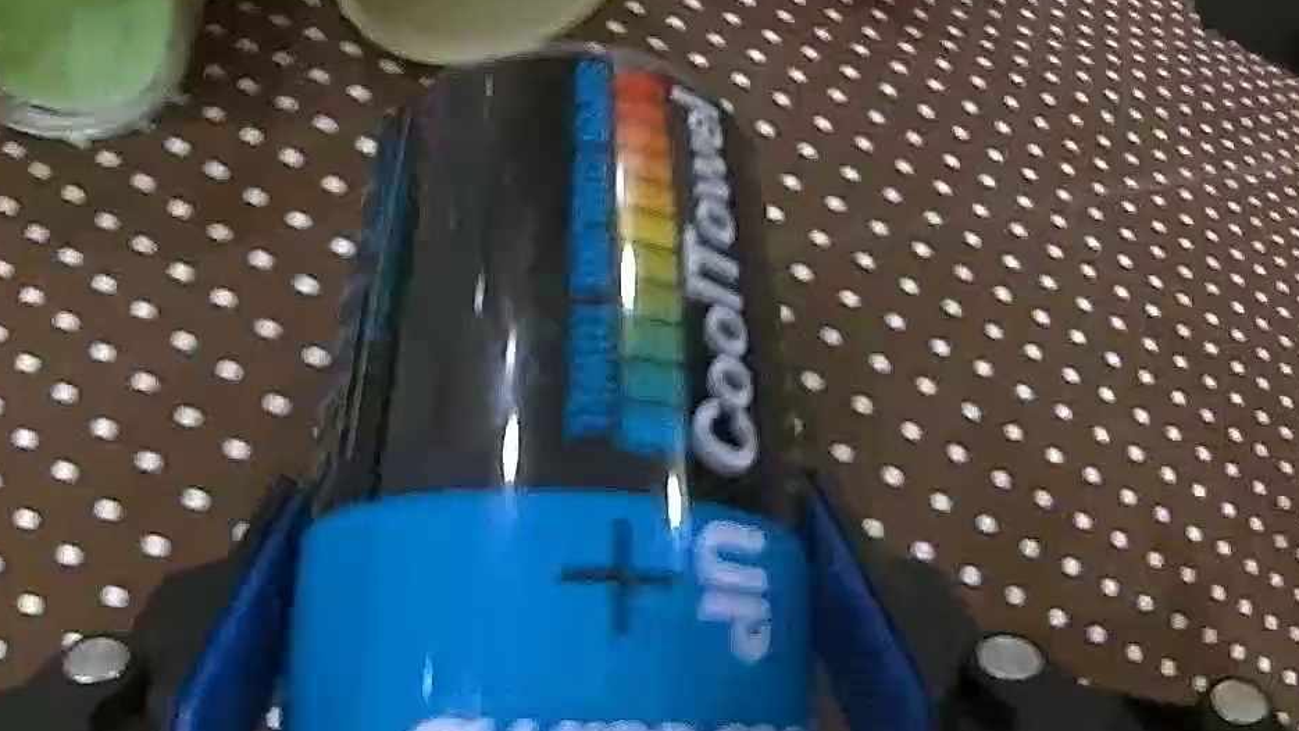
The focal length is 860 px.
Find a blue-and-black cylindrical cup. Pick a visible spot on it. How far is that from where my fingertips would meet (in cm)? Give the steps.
Where the fingertips would meet: pixel (543, 492), depth ≈ 13.1 cm
Blue-and-black cylindrical cup: pixel (550, 610), depth ≈ 7.3 cm
Forward = object depth − fingertip depth = 7.3 − 13.1 = -5.8 cm
Right of the fingertips ≈ 0.1 cm
Down from the fingertips ≈ -0.4 cm
Distance = √(forward² + right² + down²) = √((-5.8)² + 0.1² + (-0.4)²) = 5.8 cm
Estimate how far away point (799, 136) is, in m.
0.202
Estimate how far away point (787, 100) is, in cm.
21.1
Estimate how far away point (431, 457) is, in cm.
8.2
